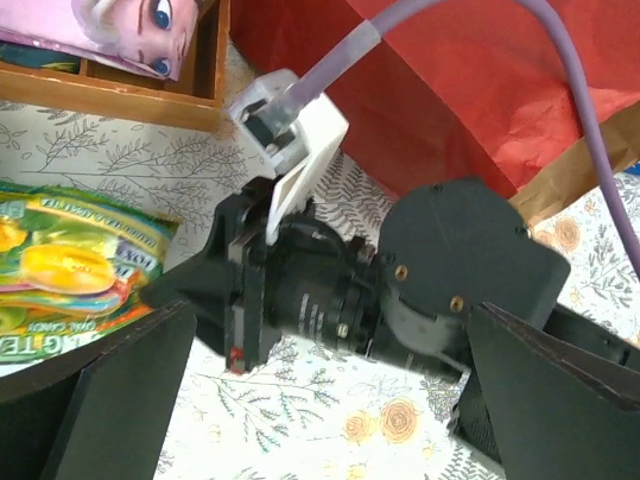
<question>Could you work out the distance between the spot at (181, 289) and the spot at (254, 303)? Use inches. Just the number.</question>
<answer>2.9</answer>
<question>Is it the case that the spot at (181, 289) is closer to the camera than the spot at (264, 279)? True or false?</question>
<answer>false</answer>
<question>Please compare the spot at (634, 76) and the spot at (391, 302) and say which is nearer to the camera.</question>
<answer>spot at (391, 302)</answer>
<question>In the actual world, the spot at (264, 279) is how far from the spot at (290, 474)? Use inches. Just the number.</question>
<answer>8.5</answer>
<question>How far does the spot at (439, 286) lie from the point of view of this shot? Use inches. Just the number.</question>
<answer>6.1</answer>
